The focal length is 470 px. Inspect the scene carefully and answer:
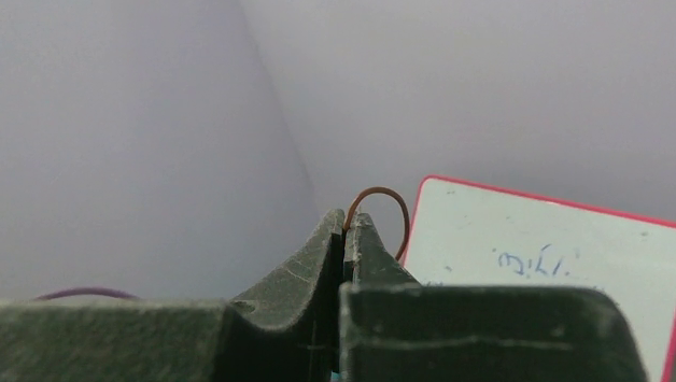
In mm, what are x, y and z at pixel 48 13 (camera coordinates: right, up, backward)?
(-426, 263, -699)

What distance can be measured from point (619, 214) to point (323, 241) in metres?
0.553

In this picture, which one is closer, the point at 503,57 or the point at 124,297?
the point at 503,57

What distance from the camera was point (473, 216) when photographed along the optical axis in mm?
714

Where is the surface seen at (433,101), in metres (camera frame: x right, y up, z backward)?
(0.160, 0.150, -0.768)

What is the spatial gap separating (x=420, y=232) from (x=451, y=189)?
9.4 cm

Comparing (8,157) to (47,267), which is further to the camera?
(47,267)

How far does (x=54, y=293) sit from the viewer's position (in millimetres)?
745

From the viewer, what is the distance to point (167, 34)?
2.731 feet

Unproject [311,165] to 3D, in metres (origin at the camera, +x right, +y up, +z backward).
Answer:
(-0.059, 0.061, -1.083)

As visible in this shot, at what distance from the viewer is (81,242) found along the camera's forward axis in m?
0.767

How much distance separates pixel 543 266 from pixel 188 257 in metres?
0.628

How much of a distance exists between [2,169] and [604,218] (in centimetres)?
81.1

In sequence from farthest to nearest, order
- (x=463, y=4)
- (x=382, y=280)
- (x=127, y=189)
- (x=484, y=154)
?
(x=127, y=189) → (x=484, y=154) → (x=463, y=4) → (x=382, y=280)

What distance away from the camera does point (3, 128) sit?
677 millimetres

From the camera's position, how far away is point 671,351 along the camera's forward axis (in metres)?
0.486

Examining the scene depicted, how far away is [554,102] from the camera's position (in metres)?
0.633

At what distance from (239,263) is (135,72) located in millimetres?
424

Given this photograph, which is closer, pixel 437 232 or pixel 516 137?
pixel 516 137

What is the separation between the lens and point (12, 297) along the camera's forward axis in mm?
707

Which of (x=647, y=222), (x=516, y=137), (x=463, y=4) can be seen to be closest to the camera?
(x=647, y=222)

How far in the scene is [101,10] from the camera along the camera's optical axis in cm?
75.0

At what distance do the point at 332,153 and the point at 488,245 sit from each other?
43.4 cm
